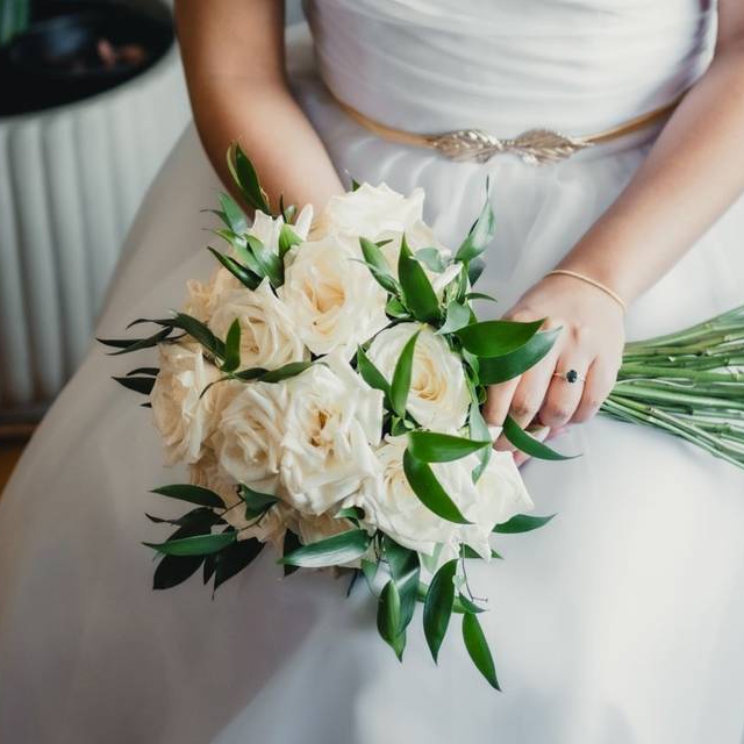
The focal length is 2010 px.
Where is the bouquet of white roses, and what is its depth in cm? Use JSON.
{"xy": [398, 402], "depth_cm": 130.5}
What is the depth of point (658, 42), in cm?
164.0
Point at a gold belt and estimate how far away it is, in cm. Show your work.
Position in the image: (521, 143)
Endpoints: (353, 119), (678, 105)
Span in the image = √((678 − 353)² + (119 − 105)²) = 325 px
Actual span ≈ 26.8 cm
Depth = focal length × actual span / span in the image = 2010 × 26.8 / 325 = 165.7 cm
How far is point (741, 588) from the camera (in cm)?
151.8
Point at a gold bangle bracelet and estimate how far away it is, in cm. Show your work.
Position in the image: (593, 284)
Endpoints: (553, 269), (626, 302)
Span in the image = √((626 − 553)² + (302 − 269)²) = 80 px
Actual span ≈ 6.1 cm
Depth = focal length × actual span / span in the image = 2010 × 6.1 / 80 = 153.3 cm
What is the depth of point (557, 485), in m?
1.496
